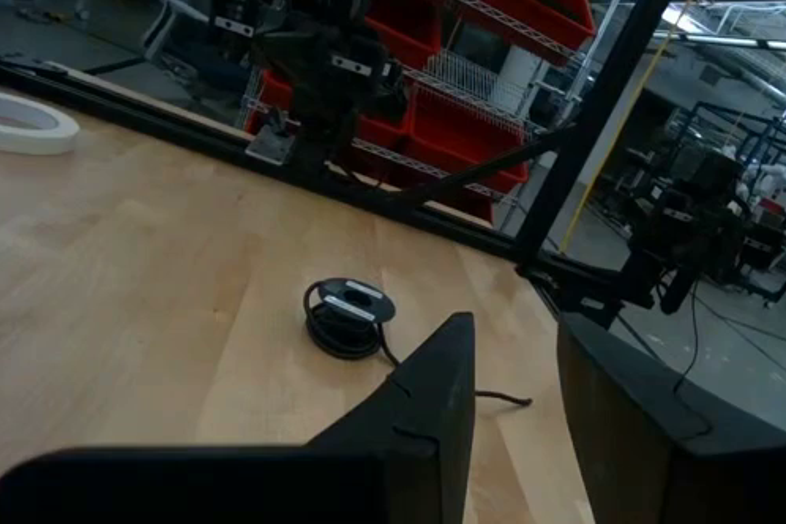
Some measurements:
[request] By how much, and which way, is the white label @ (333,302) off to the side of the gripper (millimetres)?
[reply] left 114 mm
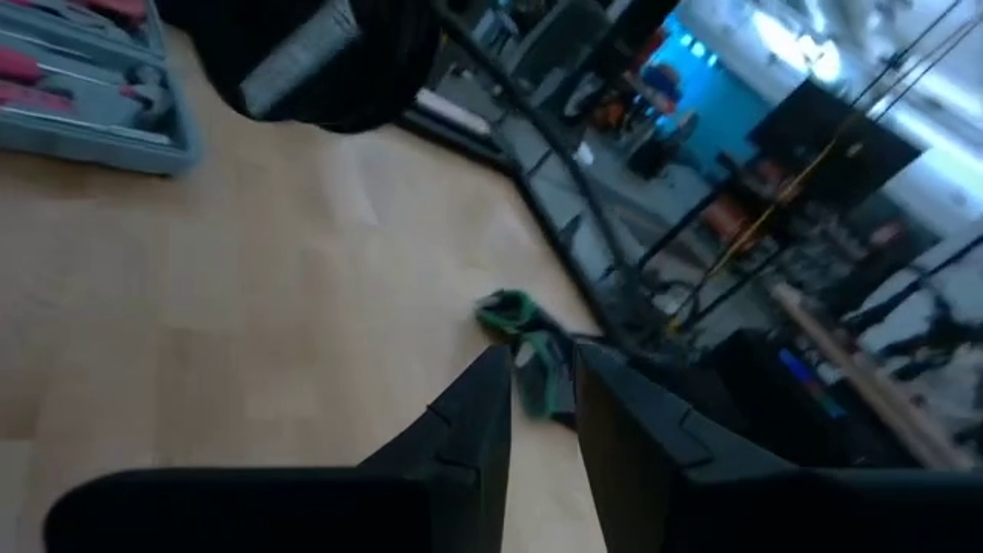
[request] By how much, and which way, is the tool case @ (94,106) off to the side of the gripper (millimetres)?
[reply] left 283 mm
